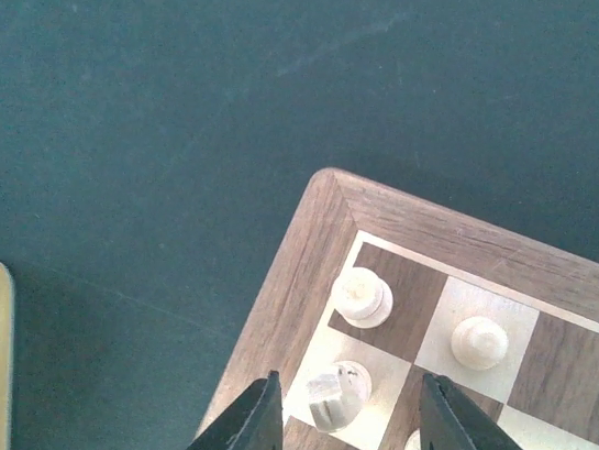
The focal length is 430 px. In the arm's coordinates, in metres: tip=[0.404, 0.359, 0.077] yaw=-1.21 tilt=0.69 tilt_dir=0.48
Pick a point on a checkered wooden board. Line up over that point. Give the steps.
Checkered wooden board: pixel (596, 399)
Going straight down, the gripper lands at: (354, 395)
Offset right in the picture ≈ 0.069 m
Offset up in the picture ≈ -0.004 m
Picture right, in the arm's axes = (cos(yaw), sin(yaw)) = (cos(-1.21), sin(-1.21)) = (0.353, -0.936)
Picture up, in the arm's axes = (-sin(yaw), cos(yaw)) = (0.936, 0.353)
Move = offset right · picture right + offset up · picture up = 0.069 · (0.353, -0.936) + (-0.004) · (0.936, 0.353) = (0.021, -0.066) m
Target = tip + move = (0.404, 0.359) + (0.021, -0.066) = (0.425, 0.293) m
Length of the move = √(0.021² + (-0.066)²) = 0.069 m
Lined up to begin with (within 0.02 m)? 0.069 ≥ 0.02, so no
